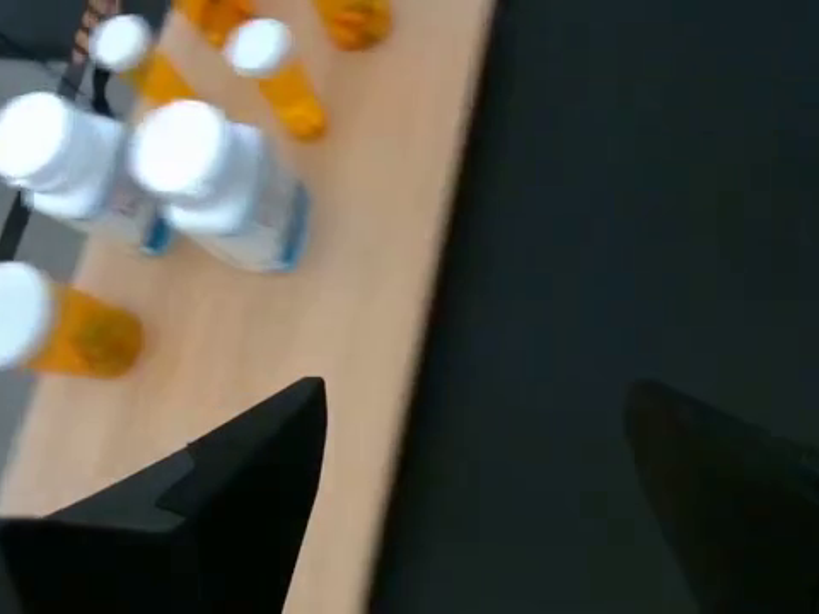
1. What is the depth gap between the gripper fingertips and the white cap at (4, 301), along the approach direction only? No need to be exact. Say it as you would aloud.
twelve centimetres
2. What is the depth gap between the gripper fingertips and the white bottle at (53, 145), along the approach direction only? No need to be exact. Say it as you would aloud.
thirteen centimetres
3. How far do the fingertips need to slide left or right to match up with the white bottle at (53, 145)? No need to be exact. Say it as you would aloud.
sixteen centimetres left
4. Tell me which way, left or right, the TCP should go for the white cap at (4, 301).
left
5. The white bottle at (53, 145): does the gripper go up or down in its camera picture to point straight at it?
up
